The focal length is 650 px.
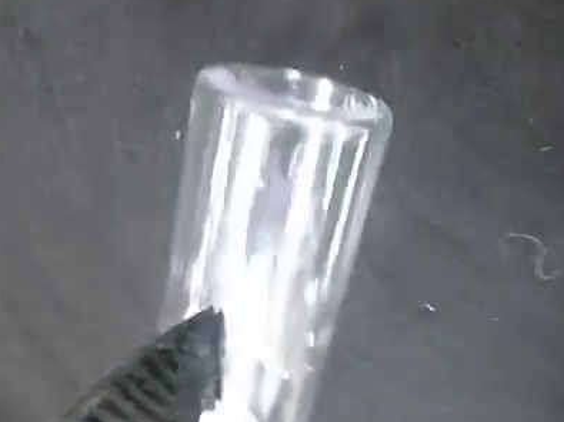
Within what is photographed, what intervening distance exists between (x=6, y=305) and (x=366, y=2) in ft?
0.43

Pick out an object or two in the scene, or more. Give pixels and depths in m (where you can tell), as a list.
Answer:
- tabletop (549, 84): 0.148 m
- bottle (279, 241)

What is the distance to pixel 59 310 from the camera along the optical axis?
187mm

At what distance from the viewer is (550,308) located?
0.552 feet

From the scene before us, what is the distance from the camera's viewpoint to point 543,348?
173mm

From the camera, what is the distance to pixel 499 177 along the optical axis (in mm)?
157

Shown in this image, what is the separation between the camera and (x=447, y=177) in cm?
15.9

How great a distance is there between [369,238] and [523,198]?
3.9cm

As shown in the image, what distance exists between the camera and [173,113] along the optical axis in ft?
0.53

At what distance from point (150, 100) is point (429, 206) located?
73 mm

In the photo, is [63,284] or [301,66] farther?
[63,284]

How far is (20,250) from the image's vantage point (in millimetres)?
181

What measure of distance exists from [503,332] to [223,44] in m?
0.10

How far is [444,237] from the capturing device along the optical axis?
165 millimetres

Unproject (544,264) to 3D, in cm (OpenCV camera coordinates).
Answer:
(6.7, 1.4, 16.4)

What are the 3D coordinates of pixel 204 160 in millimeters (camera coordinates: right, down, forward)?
(-19, -12, 160)
